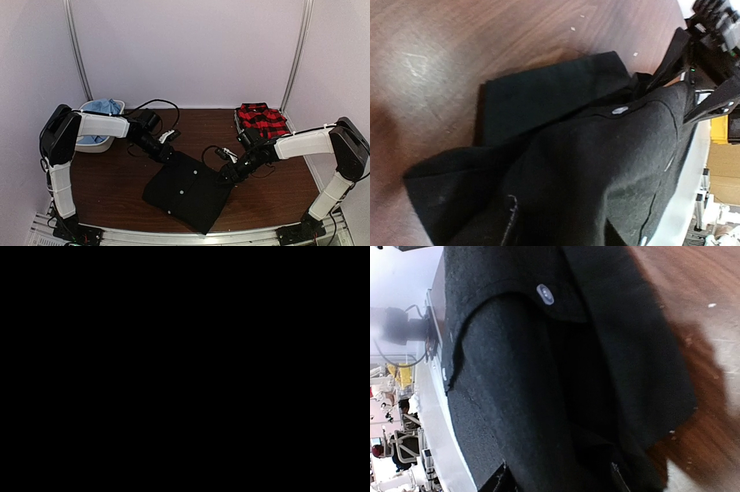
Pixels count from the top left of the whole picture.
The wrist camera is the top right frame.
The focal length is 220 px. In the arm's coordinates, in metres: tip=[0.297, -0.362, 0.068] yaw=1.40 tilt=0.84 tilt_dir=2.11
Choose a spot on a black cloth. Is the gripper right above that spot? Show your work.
Black cloth: pixel (597, 163)
Spot straight below the gripper: (496, 181)
Error right in the picture ≈ 0.012 m
Error up in the picture ≈ 0.024 m
Picture right, in the arm's axes = (cos(yaw), sin(yaw)) = (cos(1.40), sin(1.40)) = (0.170, 0.985)
Picture up, in the arm's axes = (-sin(yaw), cos(yaw)) = (-0.985, 0.170)
Move = error right * picture right + error up * picture up = 0.012 * (0.170, 0.985) + 0.024 * (-0.985, 0.170) = (-0.022, 0.016) m
Target = tip + move = (0.297, -0.362) + (-0.022, 0.016) = (0.275, -0.346) m
Distance to move = sqrt((-0.022)^2 + 0.016^2) = 0.027 m
Lined up (within 0.02 m)? 0.027 >= 0.02, so no
